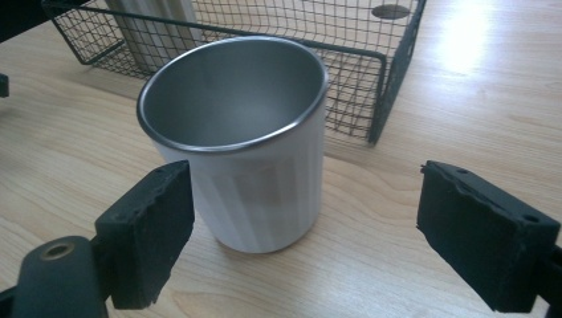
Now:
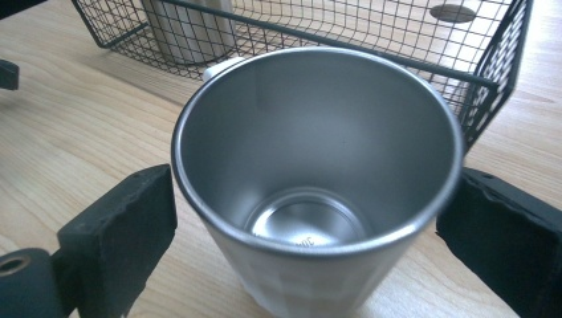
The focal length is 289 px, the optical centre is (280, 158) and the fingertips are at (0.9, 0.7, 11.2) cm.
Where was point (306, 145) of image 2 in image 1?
[247, 114]
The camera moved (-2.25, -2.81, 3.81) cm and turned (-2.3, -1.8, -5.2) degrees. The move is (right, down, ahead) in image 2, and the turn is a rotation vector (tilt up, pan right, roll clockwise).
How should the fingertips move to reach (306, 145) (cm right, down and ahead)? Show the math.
Same point in image 1: (247, 114)
Lens distortion: small
Corrected for the turn = (247, 114) rotated by (2.3, 1.8, 5.2) degrees = (261, 100)
Shift in x = 261 − 306 = -45 px
Pixels from centre = 261 − 280 = -19 px
Depth = (focal length × move right − pixels from centre × move ahead) ÷ shift = (289 × (-2.25) − (-19) × 3.81) ÷ (-45) = (-650.25 − (-72.39)) ÷ (-45) = -577.86 ÷ (-45) = 12.8 cm
Right of the camera = (x − centre x) × depth ÷ focal length = (306 − 280) × 12.8 ÷ 289 = 1.2 cm
Down from the camera = (y − centre y) × depth ÷ focal length = (145 − 158) × 12.8 ÷ 289 = -0.6 cm
Offset = (right, down, depth) − fingertips = (1.2, -0.6, 12.8) − (0.9, 0.7, 11.2) = (0.3, -1.3, 1.6) cm
Would closing now pinch that exact spot? no
